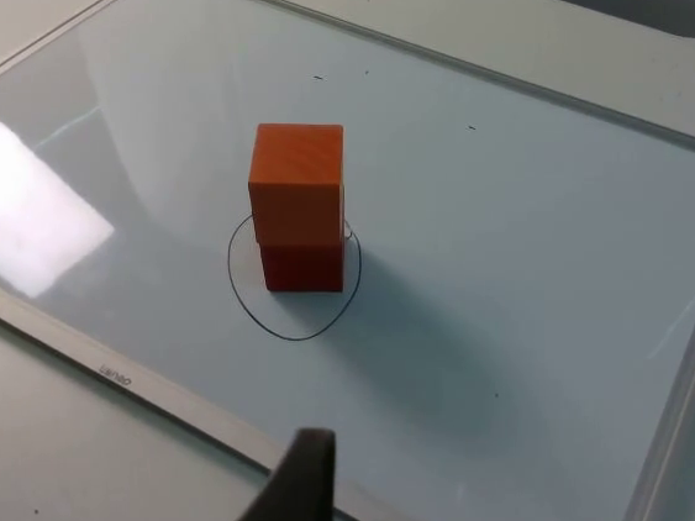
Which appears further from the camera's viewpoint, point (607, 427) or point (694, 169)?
point (694, 169)

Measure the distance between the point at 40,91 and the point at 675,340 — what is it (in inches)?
19.99

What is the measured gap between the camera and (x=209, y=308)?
18.48 inches

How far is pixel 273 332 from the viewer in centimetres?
45.6

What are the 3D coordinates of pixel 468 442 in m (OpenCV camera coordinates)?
(0.066, 0.100, 0.408)

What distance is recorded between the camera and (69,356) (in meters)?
0.449

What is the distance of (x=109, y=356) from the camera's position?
1.469 feet

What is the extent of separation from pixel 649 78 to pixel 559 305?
0.928ft

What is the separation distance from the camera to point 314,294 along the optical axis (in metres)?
0.474

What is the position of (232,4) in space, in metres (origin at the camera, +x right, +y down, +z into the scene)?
(-0.106, -0.237, 0.711)

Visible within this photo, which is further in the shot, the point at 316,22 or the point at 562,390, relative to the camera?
the point at 316,22

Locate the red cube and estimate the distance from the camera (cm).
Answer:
[301, 267], 45.4 cm

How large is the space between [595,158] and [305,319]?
0.261 m

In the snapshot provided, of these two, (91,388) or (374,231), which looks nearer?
(91,388)

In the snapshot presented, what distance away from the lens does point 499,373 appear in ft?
1.431

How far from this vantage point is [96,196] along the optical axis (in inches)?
21.14

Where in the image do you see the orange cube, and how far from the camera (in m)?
(296, 182), 0.397 m

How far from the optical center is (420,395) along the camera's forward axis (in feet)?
1.400

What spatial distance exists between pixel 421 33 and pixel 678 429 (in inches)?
16.57
